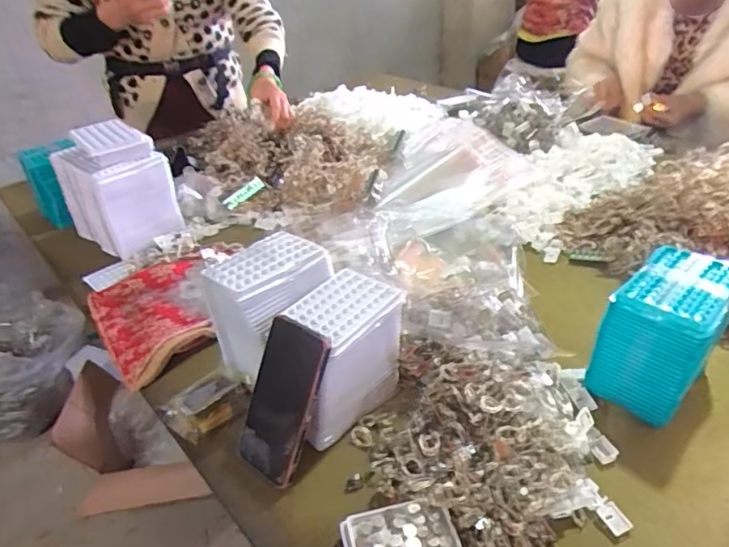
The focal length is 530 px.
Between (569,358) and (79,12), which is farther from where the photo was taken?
(79,12)

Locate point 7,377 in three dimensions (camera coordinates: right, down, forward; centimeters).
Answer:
(-98.4, 28.7, 142.7)

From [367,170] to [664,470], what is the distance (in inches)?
30.88

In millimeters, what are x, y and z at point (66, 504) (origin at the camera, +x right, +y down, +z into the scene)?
(-763, 592, 1320)

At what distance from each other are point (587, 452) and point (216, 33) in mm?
1304

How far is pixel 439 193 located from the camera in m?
0.948

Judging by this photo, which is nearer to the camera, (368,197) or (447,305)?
(447,305)

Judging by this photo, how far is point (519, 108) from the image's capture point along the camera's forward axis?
1049mm

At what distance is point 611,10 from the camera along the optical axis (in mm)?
1348

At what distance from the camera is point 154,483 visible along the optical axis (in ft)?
3.625

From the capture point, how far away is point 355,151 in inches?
44.65

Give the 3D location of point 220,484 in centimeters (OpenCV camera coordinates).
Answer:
(-15.2, 22.2, 54.5)

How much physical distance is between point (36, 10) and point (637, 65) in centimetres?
142.4

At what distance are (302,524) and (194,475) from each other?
71.3cm

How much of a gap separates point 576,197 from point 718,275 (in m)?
0.466

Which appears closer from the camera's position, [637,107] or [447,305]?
[447,305]

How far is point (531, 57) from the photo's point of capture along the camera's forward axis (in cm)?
261.1

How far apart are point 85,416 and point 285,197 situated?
726mm

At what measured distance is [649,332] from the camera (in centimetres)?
54.0

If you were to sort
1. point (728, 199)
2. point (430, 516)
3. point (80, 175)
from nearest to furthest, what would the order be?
point (430, 516) < point (728, 199) < point (80, 175)

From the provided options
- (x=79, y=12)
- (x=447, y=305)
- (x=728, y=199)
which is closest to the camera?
(x=447, y=305)

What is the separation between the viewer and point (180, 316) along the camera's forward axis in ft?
2.505

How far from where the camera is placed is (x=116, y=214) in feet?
2.919
